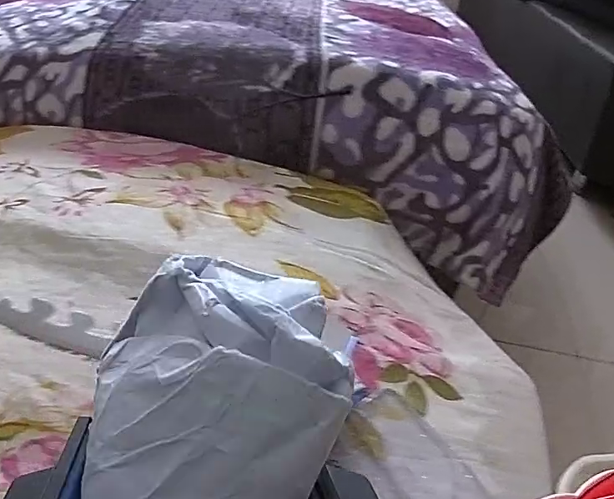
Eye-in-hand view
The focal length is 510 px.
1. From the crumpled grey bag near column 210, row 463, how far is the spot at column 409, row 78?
540 millimetres
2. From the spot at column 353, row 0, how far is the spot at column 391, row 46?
272 millimetres
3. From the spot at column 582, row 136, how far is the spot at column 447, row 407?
1129 millimetres
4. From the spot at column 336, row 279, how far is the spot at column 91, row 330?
194 millimetres
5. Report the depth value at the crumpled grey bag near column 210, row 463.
80 millimetres
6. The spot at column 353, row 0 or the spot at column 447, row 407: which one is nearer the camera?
the spot at column 447, row 407
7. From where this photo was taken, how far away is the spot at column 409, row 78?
551 millimetres
